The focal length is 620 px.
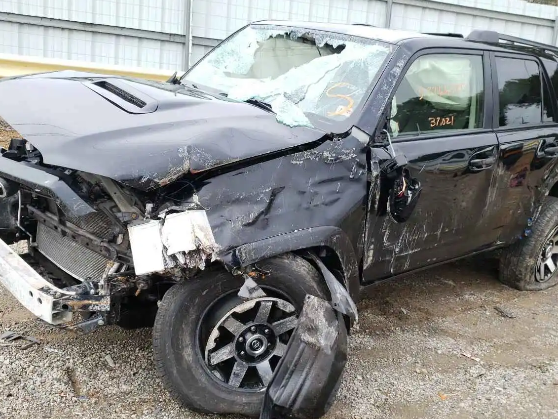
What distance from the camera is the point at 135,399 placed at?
3.09 metres

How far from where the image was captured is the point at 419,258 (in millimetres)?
3842

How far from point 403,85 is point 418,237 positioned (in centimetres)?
91

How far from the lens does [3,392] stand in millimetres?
3053

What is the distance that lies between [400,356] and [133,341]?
5.29 ft

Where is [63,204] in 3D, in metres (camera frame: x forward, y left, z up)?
(2.61, 0.89, 0.02)

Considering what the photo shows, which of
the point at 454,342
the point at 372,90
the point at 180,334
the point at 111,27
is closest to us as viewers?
the point at 180,334

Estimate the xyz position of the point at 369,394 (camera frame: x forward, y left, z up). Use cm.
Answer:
(334, -49, -100)

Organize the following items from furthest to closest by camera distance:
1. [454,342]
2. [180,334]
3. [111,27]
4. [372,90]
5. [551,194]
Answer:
[111,27], [551,194], [454,342], [372,90], [180,334]

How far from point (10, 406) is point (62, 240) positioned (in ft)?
2.74

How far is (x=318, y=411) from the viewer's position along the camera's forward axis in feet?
9.62

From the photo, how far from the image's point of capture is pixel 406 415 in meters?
3.19

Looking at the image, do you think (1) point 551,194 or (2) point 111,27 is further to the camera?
(2) point 111,27

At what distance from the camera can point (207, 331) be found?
2.89m

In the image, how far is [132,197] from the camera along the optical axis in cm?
277

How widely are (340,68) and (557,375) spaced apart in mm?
2285

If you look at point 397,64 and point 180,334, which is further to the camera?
point 397,64

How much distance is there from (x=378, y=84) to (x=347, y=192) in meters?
0.71

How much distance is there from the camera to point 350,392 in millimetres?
3341

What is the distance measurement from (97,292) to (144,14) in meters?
7.70

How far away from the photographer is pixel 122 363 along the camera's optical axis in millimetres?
3403

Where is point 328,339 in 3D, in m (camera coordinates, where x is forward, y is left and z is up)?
(2.90, -0.23, -0.61)

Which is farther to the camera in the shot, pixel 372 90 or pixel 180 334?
pixel 372 90
